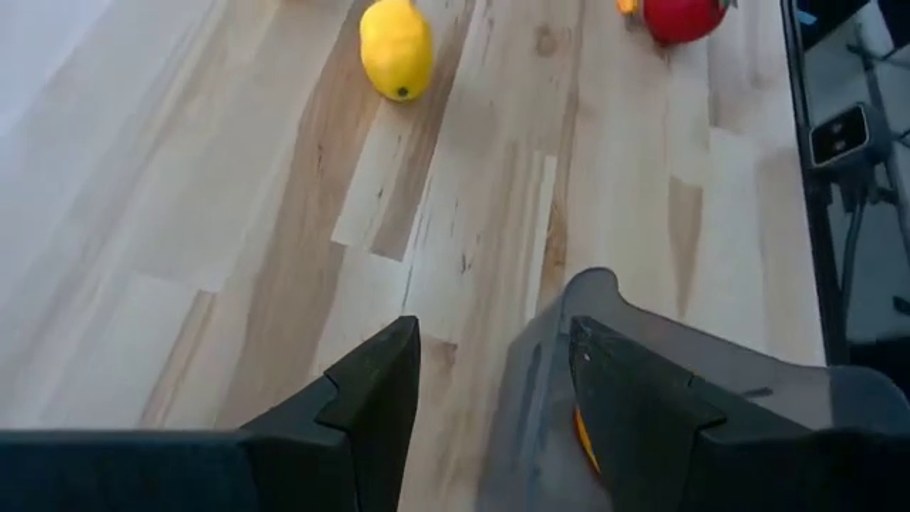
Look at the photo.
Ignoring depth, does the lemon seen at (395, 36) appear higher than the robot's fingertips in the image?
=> yep
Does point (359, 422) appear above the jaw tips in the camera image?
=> nope
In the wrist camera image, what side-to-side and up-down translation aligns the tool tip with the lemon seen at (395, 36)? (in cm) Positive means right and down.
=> [-4.8, -8.8]
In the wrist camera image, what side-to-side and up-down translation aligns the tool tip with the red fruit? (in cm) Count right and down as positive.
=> [17.2, -11.1]
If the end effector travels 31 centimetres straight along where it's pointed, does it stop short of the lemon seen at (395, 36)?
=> nope
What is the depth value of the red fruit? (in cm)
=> 38.0
